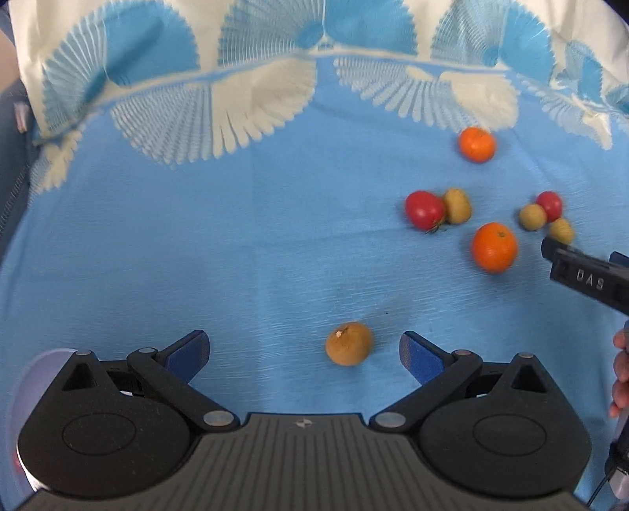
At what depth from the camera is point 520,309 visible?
0.174m

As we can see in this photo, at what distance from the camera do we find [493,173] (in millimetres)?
229

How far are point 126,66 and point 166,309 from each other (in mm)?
313

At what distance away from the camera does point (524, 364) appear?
0.077 m

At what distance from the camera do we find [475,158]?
223 millimetres

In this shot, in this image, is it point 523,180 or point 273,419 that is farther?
point 523,180

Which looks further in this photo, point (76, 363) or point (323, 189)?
point (323, 189)

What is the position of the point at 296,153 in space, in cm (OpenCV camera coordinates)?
(-0.9, -9.8, 24.8)

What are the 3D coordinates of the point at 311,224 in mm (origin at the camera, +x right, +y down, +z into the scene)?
(4, -29, 216)

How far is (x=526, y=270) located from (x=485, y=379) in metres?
0.162

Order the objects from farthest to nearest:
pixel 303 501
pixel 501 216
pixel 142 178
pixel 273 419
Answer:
1. pixel 142 178
2. pixel 501 216
3. pixel 273 419
4. pixel 303 501

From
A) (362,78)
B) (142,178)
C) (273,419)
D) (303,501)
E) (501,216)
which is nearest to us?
(303,501)

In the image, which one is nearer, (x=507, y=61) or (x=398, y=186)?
(x=398, y=186)

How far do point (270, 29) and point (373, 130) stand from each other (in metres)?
0.190

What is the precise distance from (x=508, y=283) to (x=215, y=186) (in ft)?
0.824

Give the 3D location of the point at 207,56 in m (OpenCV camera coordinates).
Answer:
(-0.120, -0.251, 0.275)

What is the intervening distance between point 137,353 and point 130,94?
33.0 centimetres

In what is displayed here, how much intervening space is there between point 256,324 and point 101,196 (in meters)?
0.205

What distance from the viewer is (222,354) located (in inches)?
6.98

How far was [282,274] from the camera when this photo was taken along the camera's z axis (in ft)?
0.656

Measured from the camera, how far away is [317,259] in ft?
0.667

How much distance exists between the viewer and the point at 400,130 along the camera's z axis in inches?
10.09

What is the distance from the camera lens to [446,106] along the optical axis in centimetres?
27.0
